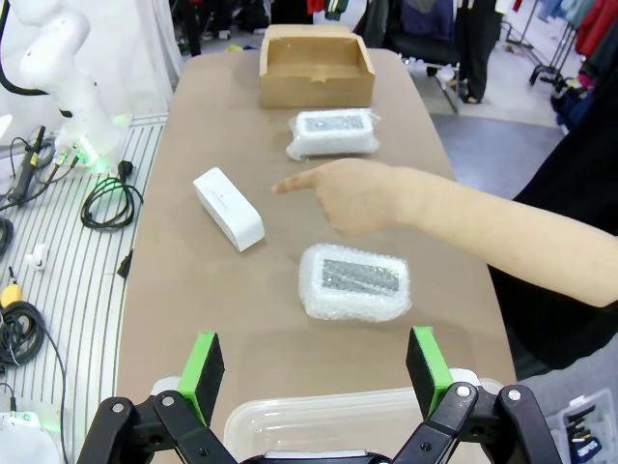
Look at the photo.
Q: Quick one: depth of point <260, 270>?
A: roughly 53.6 cm
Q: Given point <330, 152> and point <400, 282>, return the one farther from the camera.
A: point <330, 152>
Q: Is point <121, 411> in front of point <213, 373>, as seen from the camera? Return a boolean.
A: true
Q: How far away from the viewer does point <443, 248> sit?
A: roughly 56.5 cm
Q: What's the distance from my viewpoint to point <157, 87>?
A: roughly 178.1 cm
